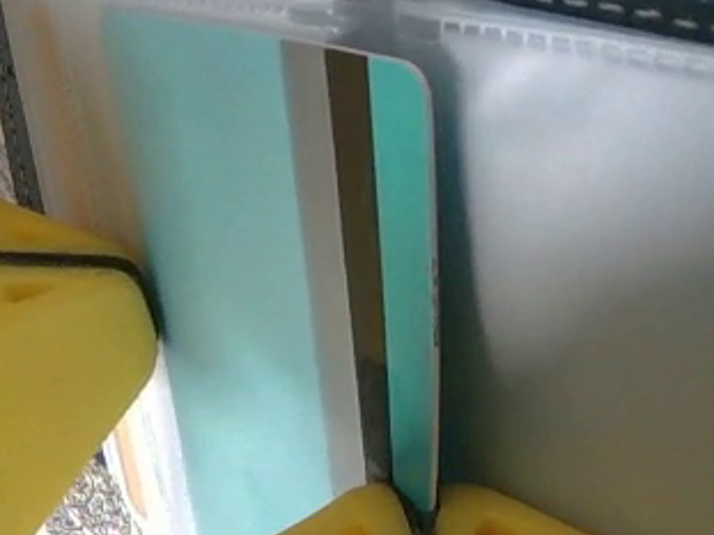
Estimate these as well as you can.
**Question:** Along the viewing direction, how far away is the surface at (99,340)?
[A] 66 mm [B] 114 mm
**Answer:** B

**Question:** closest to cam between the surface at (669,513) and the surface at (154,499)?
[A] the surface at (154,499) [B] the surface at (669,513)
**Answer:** B

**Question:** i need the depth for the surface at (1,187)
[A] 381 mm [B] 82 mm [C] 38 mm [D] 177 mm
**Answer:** D

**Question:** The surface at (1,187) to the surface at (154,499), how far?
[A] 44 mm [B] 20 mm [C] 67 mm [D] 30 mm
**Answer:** C

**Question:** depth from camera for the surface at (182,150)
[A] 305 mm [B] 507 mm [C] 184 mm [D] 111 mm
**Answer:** D

